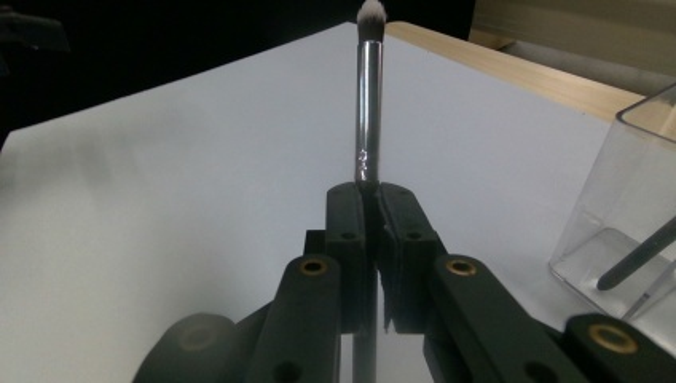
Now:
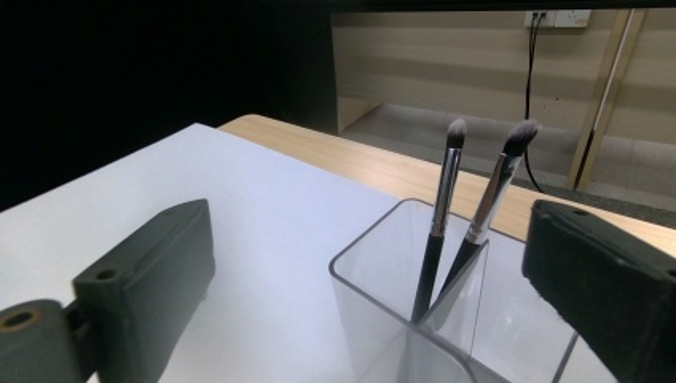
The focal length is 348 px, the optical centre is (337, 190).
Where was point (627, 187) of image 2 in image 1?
out of view
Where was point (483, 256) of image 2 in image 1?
out of view
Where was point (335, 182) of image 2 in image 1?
[511, 91]
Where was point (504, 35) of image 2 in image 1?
out of view
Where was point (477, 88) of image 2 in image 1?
[655, 32]
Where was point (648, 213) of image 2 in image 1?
out of view
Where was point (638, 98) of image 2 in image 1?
out of view
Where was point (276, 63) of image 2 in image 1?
out of view
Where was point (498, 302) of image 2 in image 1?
out of view
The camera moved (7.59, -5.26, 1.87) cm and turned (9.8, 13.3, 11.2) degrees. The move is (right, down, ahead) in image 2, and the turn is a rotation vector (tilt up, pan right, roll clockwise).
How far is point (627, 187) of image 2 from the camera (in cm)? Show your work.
Match in image 1: out of view, so can't triangulate
Estimated depth ≈ 126.4 cm
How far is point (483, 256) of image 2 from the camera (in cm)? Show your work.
Match in image 1: out of view, so can't triangulate
Estimated depth ≈ 15.4 cm
